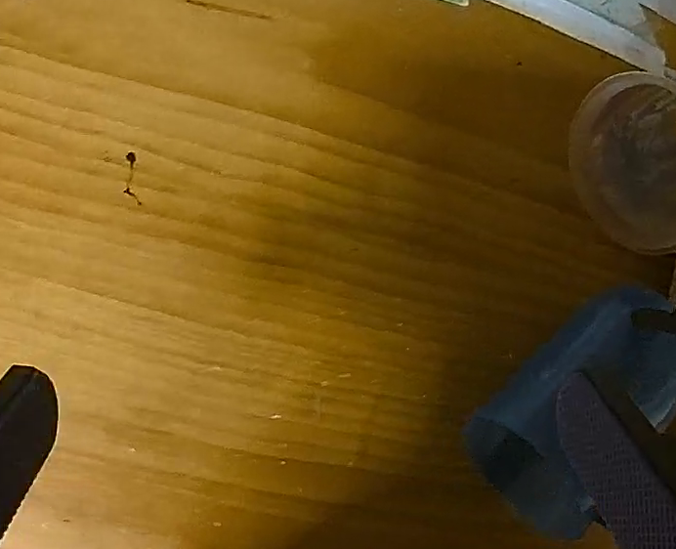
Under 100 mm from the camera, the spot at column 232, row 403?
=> no
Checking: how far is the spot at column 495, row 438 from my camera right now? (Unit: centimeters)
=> 22.8 cm, roughly.
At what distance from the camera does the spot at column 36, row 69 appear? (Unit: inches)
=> Its depth is about 9.4 in.
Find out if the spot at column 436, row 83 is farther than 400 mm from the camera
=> no
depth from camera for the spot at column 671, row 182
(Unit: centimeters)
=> Its depth is about 29.0 cm.
